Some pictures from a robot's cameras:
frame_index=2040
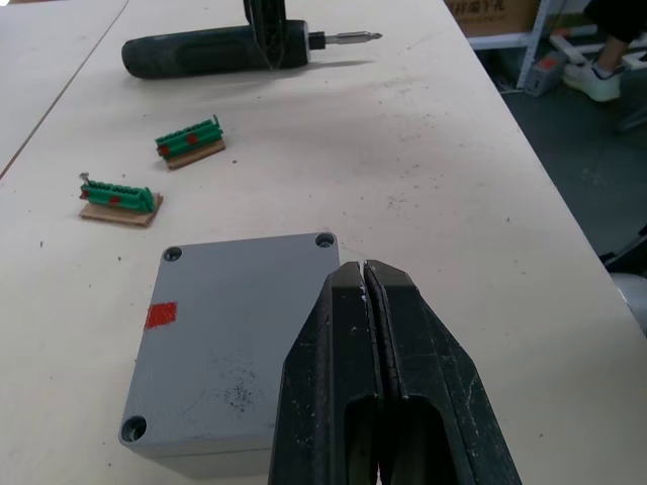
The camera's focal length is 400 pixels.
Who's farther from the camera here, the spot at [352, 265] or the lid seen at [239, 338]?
The lid seen at [239, 338] sits farther back.
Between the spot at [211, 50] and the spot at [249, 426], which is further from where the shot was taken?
I think the spot at [211, 50].
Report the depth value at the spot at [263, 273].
Estimated at 0.152m.
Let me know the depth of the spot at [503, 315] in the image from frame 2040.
Approximately 0.196m.
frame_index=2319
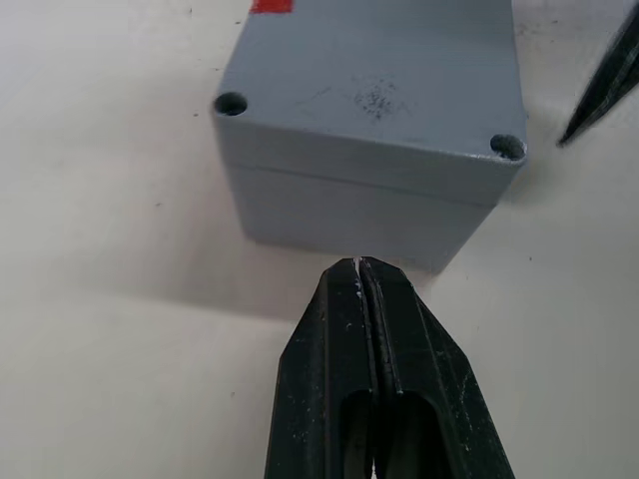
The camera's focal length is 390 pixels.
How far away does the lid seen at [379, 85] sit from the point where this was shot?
The lid seen at [379, 85] sits about 0.090m away.
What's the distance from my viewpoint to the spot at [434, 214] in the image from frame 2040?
Looks like 0.243m.
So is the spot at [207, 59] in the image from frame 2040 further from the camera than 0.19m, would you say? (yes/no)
Yes
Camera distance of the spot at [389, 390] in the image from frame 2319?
The camera is 0.057m from the spot at [389, 390] in the image from frame 2319.
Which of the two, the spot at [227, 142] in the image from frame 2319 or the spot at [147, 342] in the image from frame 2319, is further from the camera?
The spot at [147, 342] in the image from frame 2319, it's more distant.
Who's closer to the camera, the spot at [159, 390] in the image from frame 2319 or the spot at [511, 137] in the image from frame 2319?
Should be the spot at [511, 137] in the image from frame 2319.
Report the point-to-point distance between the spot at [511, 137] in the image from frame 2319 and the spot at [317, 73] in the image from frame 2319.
My estimate is 0.046m.
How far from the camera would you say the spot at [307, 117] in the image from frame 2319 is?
0.085m, roughly.
